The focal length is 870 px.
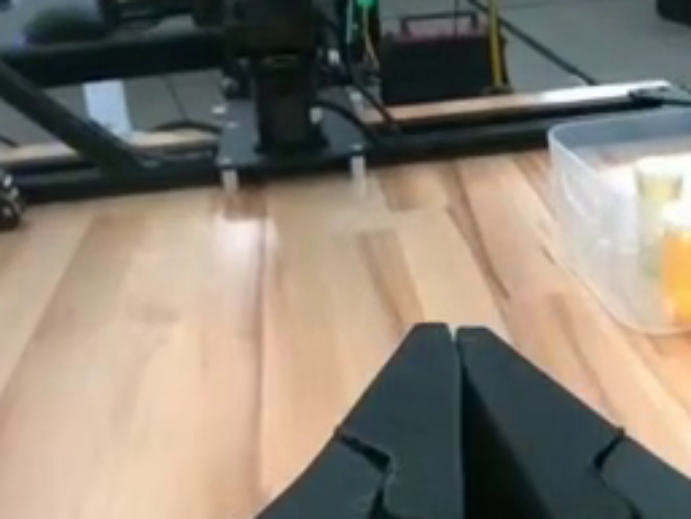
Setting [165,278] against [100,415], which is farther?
[165,278]

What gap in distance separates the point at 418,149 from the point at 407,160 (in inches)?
0.52

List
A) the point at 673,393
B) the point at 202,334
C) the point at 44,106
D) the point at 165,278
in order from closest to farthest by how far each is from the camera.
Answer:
the point at 673,393, the point at 202,334, the point at 165,278, the point at 44,106

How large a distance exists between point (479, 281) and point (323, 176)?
9.56 inches

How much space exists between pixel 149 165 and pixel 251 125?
0.12 metres

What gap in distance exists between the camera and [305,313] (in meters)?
0.53

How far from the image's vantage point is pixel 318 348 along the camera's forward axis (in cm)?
48.7

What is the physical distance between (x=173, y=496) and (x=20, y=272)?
29.7 centimetres

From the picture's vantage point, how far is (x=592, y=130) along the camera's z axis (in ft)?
1.86

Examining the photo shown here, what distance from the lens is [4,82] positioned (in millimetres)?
723

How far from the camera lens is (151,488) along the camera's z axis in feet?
1.29

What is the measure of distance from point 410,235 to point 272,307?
128 millimetres

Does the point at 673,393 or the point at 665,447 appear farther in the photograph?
the point at 673,393

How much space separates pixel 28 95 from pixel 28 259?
161 mm

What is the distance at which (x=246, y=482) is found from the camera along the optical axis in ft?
1.28

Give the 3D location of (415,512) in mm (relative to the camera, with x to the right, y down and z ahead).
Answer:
(5, 18, 62)

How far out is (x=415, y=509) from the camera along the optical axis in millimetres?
63

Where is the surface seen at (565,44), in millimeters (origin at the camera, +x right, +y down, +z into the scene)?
(1150, -1121, 4447)

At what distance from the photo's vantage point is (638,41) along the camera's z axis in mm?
4391

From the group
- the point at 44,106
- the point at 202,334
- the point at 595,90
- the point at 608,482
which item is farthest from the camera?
the point at 595,90

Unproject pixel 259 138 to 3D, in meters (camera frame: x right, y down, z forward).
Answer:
(-0.074, -0.105, 0.755)

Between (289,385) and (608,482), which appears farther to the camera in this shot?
(289,385)

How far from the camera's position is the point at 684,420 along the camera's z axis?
1.306 feet
